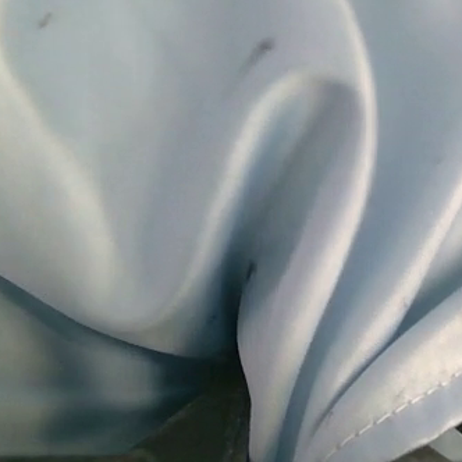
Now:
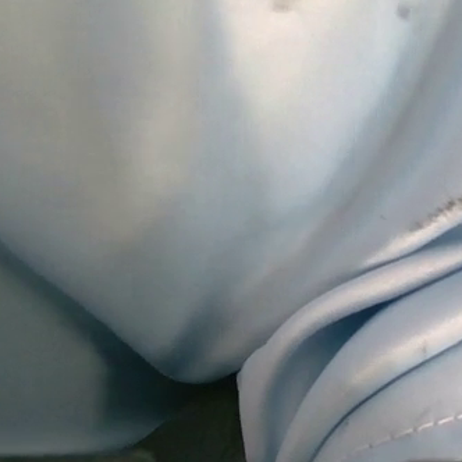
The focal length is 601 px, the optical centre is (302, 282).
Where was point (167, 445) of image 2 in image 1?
on the gripper
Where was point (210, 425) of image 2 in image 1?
on the gripper
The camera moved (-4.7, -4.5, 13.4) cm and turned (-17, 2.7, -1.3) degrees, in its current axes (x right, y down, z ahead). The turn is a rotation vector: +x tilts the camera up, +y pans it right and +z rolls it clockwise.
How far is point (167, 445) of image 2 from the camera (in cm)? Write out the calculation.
Match in image 1: it moves with the camera, so can't triangulate
Estimated depth ≈ 8.2 cm
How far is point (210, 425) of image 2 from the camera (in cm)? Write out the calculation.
Match in image 1: it moves with the camera, so can't triangulate
Estimated depth ≈ 9.1 cm
